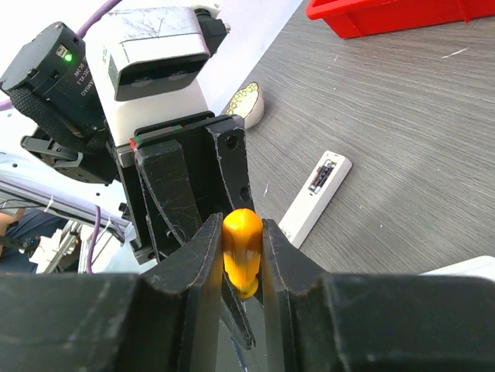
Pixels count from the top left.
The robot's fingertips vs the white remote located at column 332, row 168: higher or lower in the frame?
lower
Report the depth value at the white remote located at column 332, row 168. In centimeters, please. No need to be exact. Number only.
37
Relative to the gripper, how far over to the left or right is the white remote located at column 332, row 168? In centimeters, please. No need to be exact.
10 right
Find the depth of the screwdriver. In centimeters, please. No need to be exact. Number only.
12
